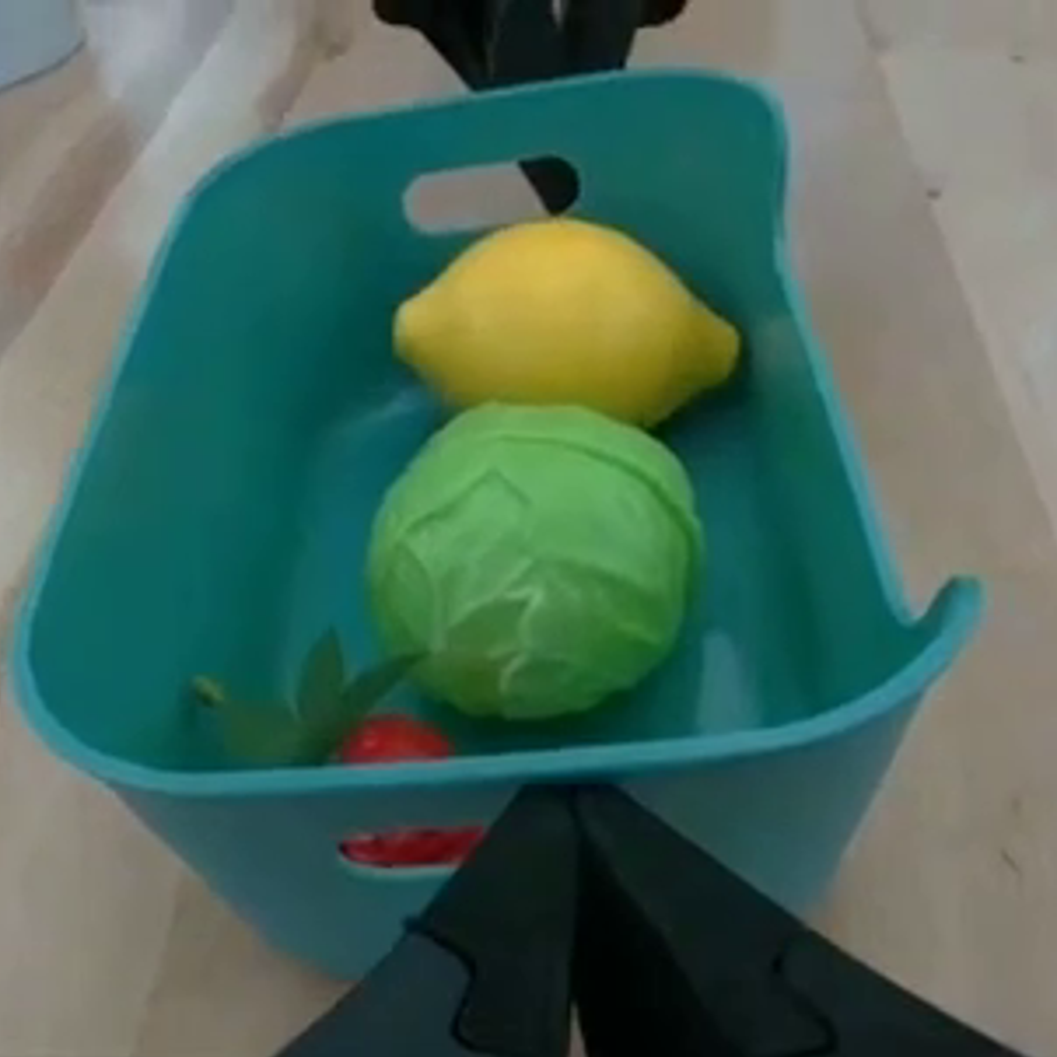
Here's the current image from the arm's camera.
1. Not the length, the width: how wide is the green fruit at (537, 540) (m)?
About 0.050 m
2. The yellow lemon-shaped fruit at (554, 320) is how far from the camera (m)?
About 0.203 m
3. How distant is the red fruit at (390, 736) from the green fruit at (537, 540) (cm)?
About 3.6 cm
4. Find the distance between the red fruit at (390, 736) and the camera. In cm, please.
About 17.0 cm
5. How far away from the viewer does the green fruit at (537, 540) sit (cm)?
About 16.6 cm
